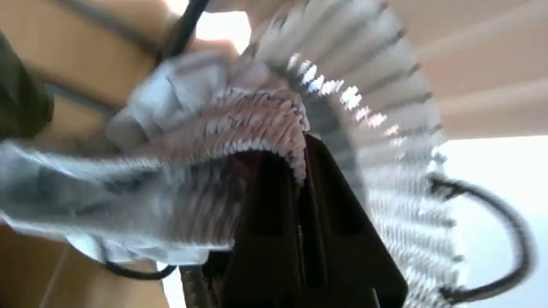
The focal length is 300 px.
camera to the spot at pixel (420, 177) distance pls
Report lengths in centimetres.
About 39.8 cm from the camera.
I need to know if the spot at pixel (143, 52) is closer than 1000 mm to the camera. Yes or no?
yes
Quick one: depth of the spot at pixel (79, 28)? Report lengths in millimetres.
About 538 mm from the camera.
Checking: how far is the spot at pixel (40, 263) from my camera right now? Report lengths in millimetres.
The spot at pixel (40, 263) sits about 505 mm away.
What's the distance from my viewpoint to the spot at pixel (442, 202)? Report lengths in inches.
Depth: 15.2 in.
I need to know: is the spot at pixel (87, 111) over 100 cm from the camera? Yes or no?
no
